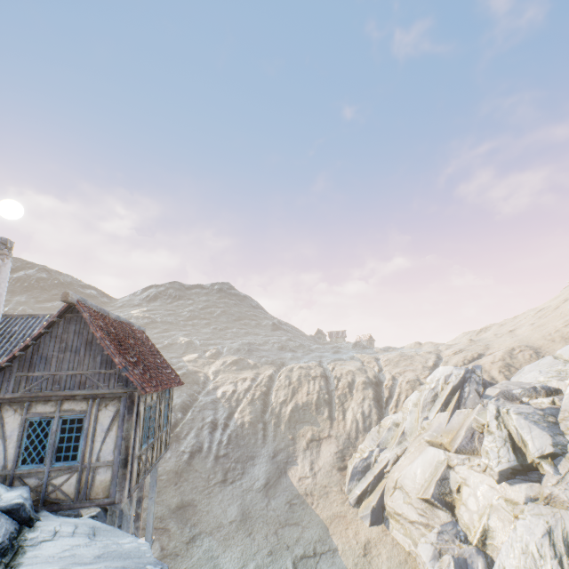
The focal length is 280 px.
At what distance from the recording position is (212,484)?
88.9 feet

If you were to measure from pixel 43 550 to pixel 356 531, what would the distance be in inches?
898

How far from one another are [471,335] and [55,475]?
79559 millimetres

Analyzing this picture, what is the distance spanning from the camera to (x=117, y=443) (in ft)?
28.2

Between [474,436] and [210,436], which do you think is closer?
[474,436]

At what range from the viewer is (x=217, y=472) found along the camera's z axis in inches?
1126

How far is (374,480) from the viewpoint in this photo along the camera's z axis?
25.2 metres

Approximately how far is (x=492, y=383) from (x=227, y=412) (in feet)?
99.6

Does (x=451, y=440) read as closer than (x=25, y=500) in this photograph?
No

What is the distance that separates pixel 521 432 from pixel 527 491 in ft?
11.1

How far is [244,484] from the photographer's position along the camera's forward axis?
2744 centimetres

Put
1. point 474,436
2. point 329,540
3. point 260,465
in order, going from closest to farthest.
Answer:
point 329,540 < point 474,436 < point 260,465

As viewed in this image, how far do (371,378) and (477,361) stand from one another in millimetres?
15355

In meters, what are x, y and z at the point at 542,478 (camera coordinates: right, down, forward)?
(15.45, 11.62, 17.02)

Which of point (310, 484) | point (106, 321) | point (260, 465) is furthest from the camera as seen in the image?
point (260, 465)

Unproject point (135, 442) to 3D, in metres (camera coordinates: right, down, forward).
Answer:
(-4.69, 4.97, 8.95)

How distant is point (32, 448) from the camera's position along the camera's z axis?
823 centimetres

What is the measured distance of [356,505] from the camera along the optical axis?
23828 mm

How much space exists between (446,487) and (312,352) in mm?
51471

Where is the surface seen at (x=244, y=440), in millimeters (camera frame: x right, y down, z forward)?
(-4710, 18167, 33125)

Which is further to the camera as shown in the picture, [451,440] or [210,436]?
[210,436]

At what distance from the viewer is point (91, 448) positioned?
27.7ft

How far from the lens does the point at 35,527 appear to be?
6668mm
